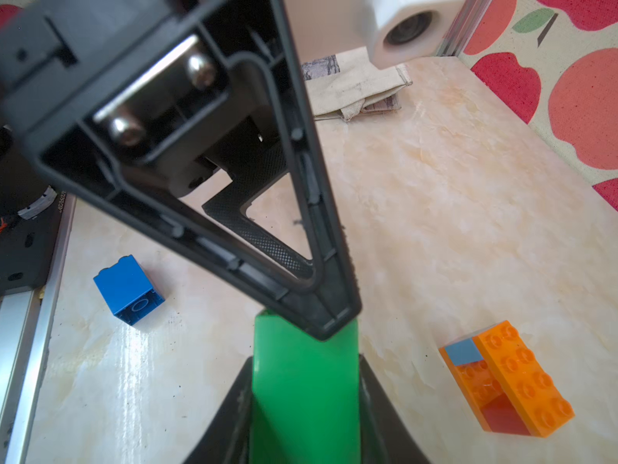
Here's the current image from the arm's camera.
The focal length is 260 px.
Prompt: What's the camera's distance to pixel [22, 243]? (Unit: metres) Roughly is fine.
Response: 0.24m or so.

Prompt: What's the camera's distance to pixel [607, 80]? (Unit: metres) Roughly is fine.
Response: Its depth is about 0.40m.

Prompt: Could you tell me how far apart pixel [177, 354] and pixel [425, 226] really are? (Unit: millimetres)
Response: That's roughly 299mm.

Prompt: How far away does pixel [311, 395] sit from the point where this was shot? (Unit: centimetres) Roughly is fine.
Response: Looks like 8cm.

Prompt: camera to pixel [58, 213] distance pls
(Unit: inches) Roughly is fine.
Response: It's roughly 10in from the lens.

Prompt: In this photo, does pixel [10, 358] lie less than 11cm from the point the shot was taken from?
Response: nope

